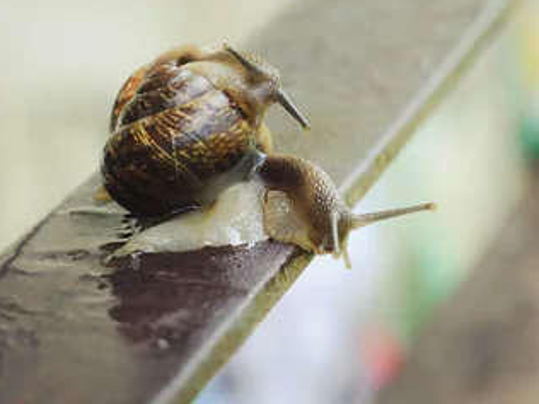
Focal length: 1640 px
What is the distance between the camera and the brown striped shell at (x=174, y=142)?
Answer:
Approx. 276 millimetres.
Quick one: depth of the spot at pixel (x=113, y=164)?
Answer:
Approx. 277 millimetres.
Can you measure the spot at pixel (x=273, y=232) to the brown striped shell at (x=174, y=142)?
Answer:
Approx. 23 millimetres.
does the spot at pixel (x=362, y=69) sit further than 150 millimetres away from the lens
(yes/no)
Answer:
Yes.
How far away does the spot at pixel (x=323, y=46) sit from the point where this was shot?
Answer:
Approx. 334 millimetres.
